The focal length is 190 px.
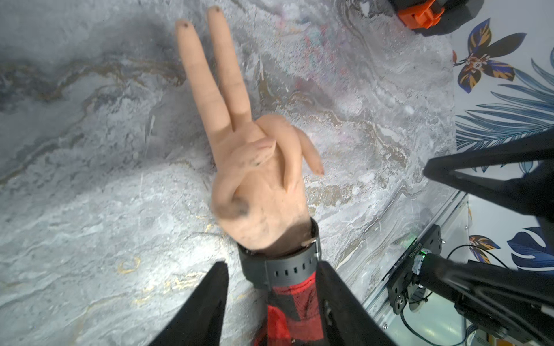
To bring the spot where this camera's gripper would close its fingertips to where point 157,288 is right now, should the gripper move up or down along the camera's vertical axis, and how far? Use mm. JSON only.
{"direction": "down", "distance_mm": 44}

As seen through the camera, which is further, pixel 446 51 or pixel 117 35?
pixel 446 51

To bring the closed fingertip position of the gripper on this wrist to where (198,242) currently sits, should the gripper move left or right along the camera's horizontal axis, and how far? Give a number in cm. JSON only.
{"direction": "left", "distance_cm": 6.6}

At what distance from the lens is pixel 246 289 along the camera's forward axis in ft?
0.65

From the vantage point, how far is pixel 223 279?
3.47 inches

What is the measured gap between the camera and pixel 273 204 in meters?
0.15

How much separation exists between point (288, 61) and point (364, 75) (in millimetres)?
130

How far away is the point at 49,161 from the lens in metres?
0.12

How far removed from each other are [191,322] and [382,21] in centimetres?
37.2

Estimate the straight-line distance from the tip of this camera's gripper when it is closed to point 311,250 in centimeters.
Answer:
7.5

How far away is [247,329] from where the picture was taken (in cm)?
20.4

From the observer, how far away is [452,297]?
1.092ft

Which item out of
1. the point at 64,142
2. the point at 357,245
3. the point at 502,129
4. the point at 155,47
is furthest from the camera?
the point at 502,129

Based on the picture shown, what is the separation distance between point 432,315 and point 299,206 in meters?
0.46

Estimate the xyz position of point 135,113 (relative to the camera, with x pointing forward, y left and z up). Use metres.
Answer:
(0.140, 0.099, 0.034)

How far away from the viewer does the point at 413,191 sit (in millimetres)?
370

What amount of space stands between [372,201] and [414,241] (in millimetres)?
181

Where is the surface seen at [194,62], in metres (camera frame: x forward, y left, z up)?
(0.127, 0.051, 0.062)

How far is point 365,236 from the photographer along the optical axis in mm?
299

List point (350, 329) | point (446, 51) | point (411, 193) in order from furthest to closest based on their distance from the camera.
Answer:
point (446, 51)
point (411, 193)
point (350, 329)

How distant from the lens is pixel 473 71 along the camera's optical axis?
0.45 m

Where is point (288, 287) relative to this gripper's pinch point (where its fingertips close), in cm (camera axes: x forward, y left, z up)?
(6.6, -1.3, -4.6)

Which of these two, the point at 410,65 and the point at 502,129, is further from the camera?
the point at 502,129

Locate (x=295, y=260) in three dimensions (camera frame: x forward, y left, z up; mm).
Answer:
(152, -17, -71)

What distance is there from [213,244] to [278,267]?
6.5cm

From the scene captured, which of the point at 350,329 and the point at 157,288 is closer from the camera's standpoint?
the point at 350,329

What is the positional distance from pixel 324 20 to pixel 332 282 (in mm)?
249
